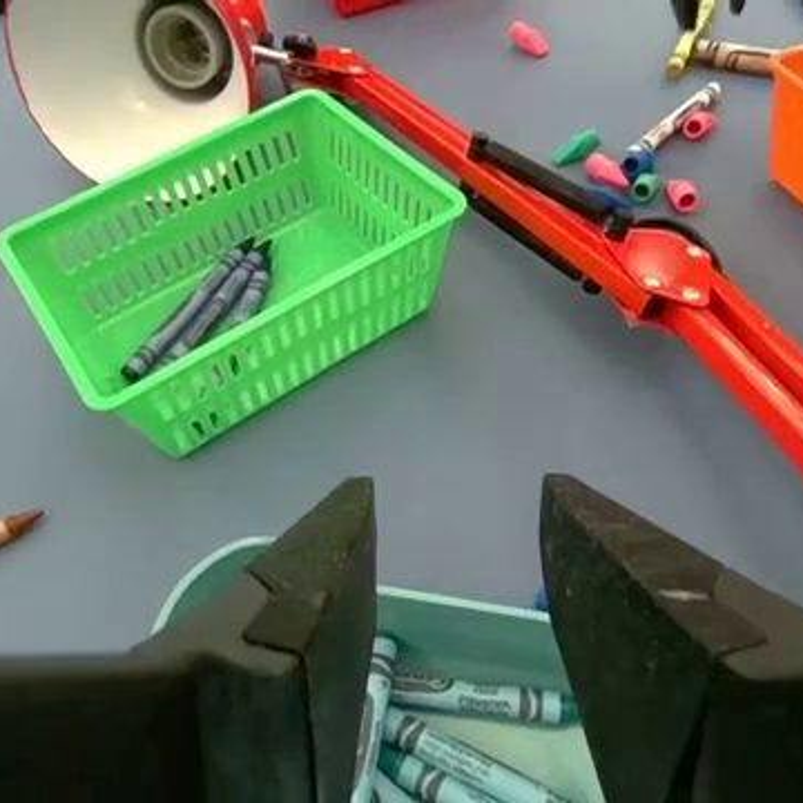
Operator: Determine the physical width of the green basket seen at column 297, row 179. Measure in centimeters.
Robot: About 15.1 centimeters
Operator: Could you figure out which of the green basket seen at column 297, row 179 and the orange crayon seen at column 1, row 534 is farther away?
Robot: The green basket
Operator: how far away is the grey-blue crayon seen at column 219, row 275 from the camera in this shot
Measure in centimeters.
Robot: About 32.4 centimeters
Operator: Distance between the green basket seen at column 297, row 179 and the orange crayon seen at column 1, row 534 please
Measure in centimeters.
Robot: About 19.8 centimeters
